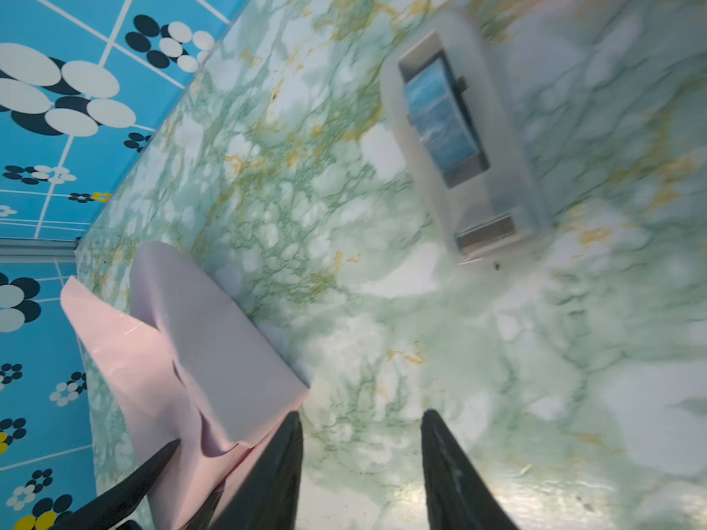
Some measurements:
how much further does the gripper need to advance to be level with the tape dispenser at (462, 137)
Reply in plain English. Answer: 0.078 m forward.
Which one, up or down in the camera frame, makes the tool point straight at the tape dispenser at (462, 137)? Reply in plain English. Answer: Should be up.
how far left-right is the tape dispenser at (462, 137) relative to the hand
Reply in plain English. Answer: For the tape dispenser at (462, 137): 0.047 m to the right.
